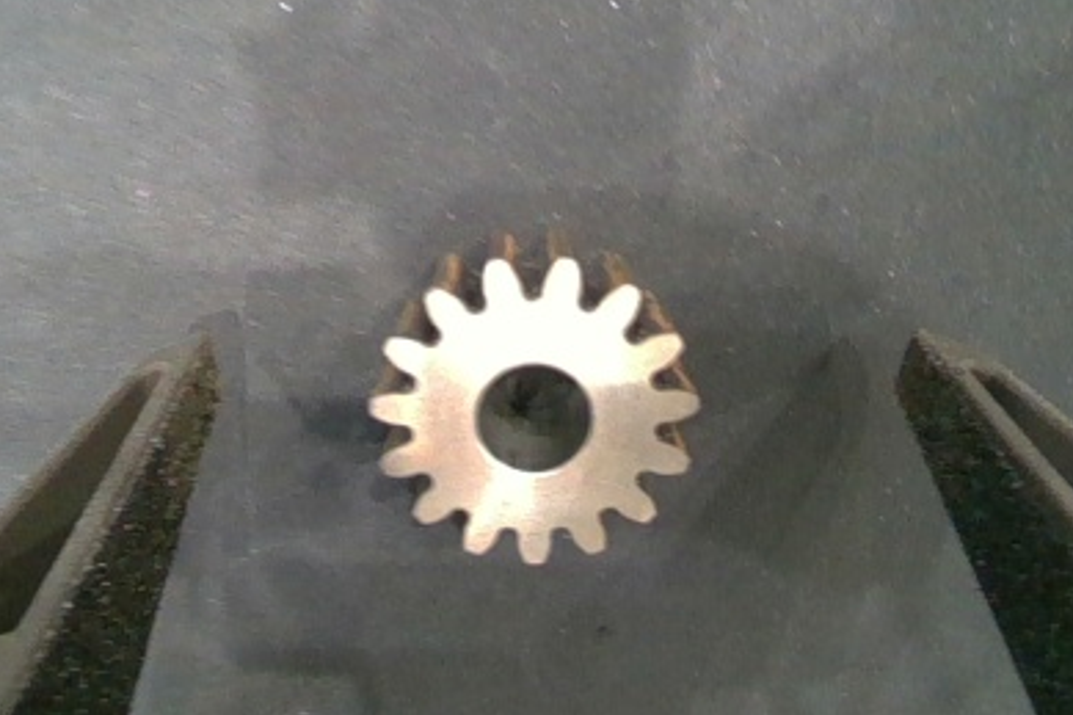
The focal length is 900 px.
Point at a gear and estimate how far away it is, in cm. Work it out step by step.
Location: (602, 385)
Opposite edges: (511, 529), (564, 250)
Apparent span = sqrt((564 - 511)^2 + (529 - 250)^2) = 284 px
Physical span ≈ 3.7 cm
Distance from the camera = focal length * physical span / apparent span = 900 * 3.7 / 284 = 11.7 cm
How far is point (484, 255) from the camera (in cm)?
13.3
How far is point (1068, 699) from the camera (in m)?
0.09
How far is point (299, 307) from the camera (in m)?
0.14
